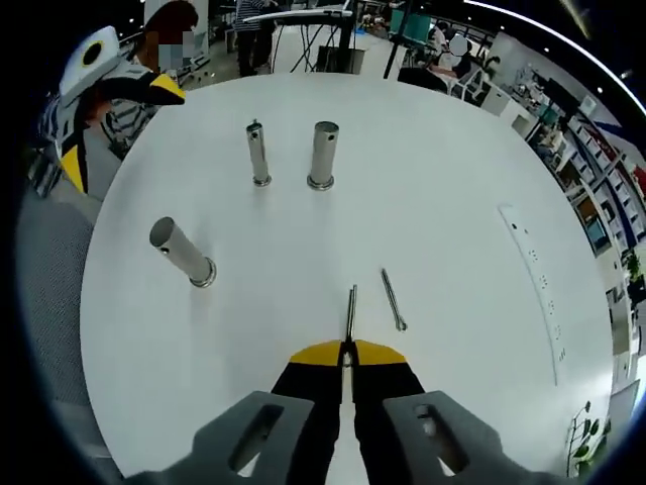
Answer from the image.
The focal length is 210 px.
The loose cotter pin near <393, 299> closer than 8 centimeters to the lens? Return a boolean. False
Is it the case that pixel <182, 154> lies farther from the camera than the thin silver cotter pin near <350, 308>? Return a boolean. True
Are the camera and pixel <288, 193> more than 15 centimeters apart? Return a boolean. True
